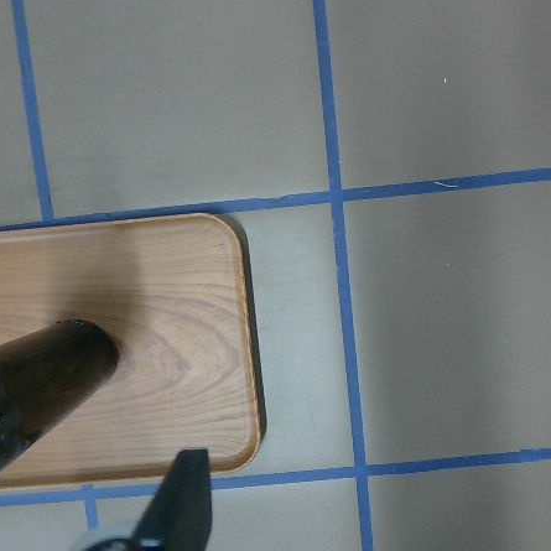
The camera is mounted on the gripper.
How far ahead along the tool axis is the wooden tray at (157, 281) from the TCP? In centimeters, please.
32.8 cm

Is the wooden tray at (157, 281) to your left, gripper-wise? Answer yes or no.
yes

